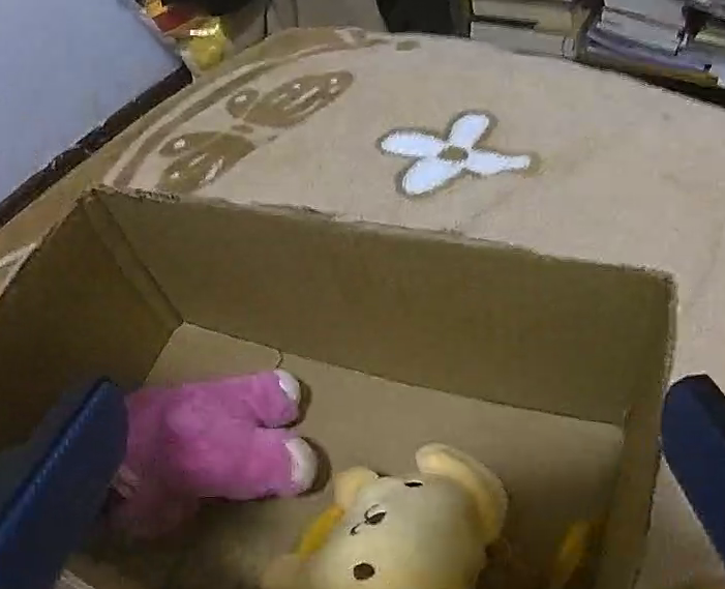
The estimated depth of the spot at <511, 506> from the camera is 9.9 inches.
The 3D distance between the spot at <511, 506> and the spot at <44, 75> comes to 47.7 inches.
Seen from the camera, of the spot at <465, 199> and the spot at <380, 378> the further one is the spot at <465, 199>.
Along the camera's viewing axis, the spot at <16, 1> is 38.5 inches out.
The camera sees the spot at <272, 432> at a depth of 10.6 inches.
